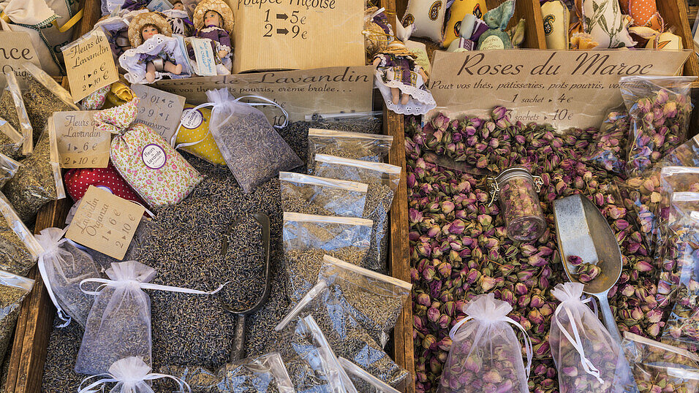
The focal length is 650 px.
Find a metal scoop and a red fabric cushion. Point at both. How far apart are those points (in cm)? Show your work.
Metal scoop: pixel (265, 291), depth ≈ 98.2 cm
Red fabric cushion: pixel (101, 180), depth ≈ 105.3 cm
Difference in the image plane ≈ 32.2 cm
Depth difference = 105.3 - 98.2 = 7.1 cm
Straight-line distance = √(difference in the image plane² + depth difference²) = √(32.2² + 7.1²) = 33.0 cm
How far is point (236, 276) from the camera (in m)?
0.972
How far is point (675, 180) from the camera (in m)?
1.049
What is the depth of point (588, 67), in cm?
113.2
